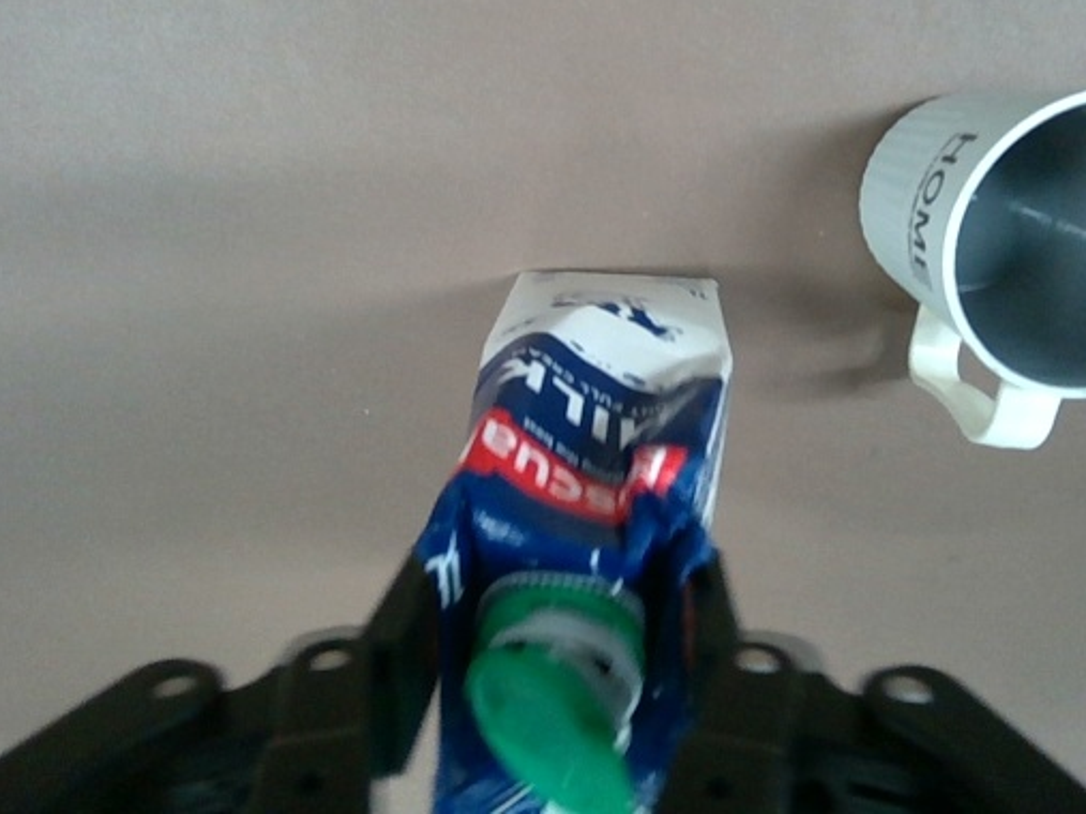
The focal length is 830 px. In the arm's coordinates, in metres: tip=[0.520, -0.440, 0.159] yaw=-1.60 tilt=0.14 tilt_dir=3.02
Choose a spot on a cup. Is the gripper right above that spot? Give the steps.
Cup: at (1072, 236)
Where the gripper would land: (563, 622)
Gap right in the picture ≈ 0.163 m
Gap up in the picture ≈ 0.055 m
Picture right, in the arm's axes = (cos(yaw), sin(yaw)) = (cos(-1.60), sin(-1.60)) = (-0.029, -1.000)
Picture up, in the arm's axes = (-sin(yaw), cos(yaw)) = (1.000, -0.029)
Move = gap right × picture right + gap up × picture up = 0.163 × (-0.029, -1.000) + 0.055 × (1.000, -0.029) = (0.050, -0.165) m
New position = tip + move = (0.520, -0.440) + (0.050, -0.165) = (0.570, -0.605) m
Distance to move = √(0.050² + (-0.165)²) = 0.172 m
Lined up (within 0.02 m)? 0.172 ≥ 0.02, so no
